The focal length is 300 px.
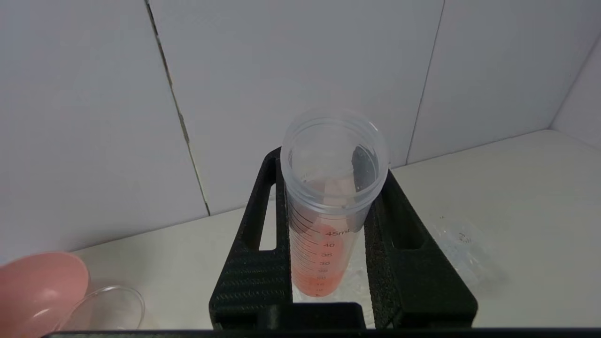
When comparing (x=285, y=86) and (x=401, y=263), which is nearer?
(x=401, y=263)

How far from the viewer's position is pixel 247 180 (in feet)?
1.681

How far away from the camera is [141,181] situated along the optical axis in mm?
446

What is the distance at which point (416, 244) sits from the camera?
0.083 metres

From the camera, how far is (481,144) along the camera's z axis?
667mm

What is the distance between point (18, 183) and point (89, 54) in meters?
0.205

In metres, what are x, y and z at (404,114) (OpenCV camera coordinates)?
(0.191, -0.094, 0.540)

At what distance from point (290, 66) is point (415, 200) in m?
0.323

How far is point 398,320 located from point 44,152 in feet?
1.526

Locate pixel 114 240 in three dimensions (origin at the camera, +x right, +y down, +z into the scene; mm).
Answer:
(-299, 120, 491)

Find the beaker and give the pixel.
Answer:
(112, 307)

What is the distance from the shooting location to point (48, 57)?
0.322 meters

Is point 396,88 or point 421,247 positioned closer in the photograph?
point 421,247

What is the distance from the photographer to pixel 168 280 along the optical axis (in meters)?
0.437

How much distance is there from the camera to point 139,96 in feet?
1.236

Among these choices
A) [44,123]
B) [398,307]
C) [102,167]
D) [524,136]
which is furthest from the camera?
[524,136]

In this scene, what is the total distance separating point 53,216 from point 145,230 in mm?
126

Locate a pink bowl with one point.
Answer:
[37, 291]

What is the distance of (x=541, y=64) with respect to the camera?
581 mm
